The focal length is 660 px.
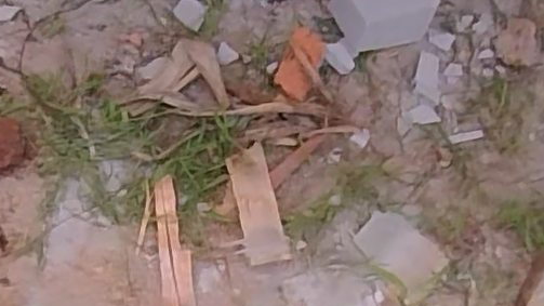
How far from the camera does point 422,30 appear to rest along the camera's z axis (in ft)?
2.680

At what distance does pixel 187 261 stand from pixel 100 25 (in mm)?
313

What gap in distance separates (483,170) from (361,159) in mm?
139

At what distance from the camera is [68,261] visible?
0.637 metres

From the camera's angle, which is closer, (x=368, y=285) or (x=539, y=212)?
(x=368, y=285)

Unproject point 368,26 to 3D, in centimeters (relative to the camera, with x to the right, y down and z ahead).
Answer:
(10.9, -14.5, 77.2)

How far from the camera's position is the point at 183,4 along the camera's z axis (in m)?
0.807

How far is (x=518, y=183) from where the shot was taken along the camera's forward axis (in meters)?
0.792

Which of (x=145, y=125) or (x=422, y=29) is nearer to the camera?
(x=145, y=125)

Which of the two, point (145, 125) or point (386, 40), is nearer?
point (145, 125)

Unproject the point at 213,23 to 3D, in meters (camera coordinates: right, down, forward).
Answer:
(-0.072, -0.160, 0.807)

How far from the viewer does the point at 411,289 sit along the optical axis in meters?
0.702

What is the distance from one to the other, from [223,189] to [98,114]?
16.2cm

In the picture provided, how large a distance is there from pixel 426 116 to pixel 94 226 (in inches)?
15.90

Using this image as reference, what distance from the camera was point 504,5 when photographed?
883mm

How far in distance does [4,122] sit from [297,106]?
0.321 metres

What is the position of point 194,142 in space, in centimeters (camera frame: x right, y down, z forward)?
(-8.5, -1.2, 71.9)

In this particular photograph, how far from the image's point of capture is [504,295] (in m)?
0.729

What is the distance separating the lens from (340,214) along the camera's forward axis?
2.379 feet

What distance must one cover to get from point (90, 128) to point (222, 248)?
0.194 m

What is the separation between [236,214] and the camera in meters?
0.699
